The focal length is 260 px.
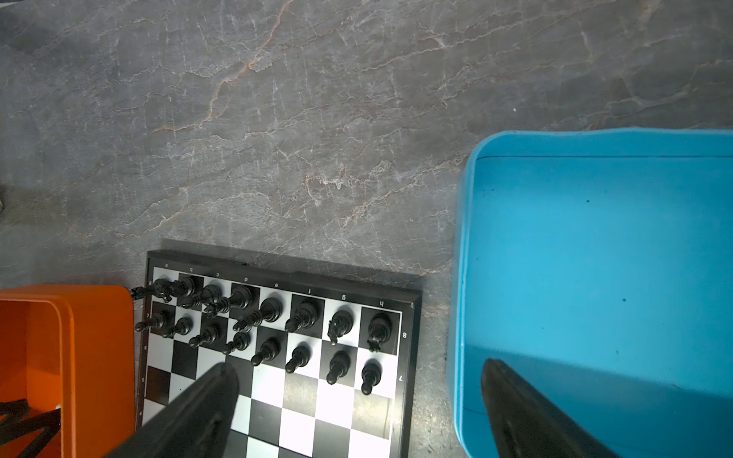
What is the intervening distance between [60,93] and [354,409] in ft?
1.635

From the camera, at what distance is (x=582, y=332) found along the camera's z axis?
0.181 meters

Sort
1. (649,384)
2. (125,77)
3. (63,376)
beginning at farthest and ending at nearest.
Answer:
1. (125,77)
2. (63,376)
3. (649,384)

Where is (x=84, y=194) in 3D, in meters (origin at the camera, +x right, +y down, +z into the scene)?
(-0.338, -0.039, 0.315)

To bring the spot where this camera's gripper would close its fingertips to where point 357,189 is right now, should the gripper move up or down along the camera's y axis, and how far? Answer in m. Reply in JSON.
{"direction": "up", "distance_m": 0.082}

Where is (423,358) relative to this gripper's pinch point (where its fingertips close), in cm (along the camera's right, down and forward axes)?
(5.5, 5.0, 11.7)

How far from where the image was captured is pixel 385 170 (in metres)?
0.221

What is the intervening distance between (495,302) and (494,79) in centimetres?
16.2

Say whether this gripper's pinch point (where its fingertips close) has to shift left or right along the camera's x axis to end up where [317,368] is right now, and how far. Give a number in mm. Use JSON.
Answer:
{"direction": "left", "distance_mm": 34}

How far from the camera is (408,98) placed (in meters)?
0.217

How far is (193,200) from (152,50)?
17.1cm

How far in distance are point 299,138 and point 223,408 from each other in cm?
20.7

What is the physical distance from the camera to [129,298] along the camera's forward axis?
293mm

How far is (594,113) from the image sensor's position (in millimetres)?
183

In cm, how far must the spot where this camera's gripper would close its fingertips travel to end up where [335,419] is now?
15.5

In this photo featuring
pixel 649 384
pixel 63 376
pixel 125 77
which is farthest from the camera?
pixel 125 77

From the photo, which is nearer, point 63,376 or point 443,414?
point 443,414

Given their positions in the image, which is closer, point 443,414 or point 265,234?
point 443,414

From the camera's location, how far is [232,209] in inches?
10.25

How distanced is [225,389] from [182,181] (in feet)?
0.849

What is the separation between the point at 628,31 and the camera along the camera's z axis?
0.586 feet

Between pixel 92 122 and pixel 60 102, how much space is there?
0.217 ft

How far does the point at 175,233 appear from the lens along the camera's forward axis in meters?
0.279

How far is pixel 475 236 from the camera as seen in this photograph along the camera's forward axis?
0.199m

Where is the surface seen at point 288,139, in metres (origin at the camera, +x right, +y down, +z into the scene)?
(-0.067, -0.080, 0.245)

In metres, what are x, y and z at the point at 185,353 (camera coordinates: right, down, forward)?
(-0.170, 0.115, 0.253)

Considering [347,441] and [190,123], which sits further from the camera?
[190,123]
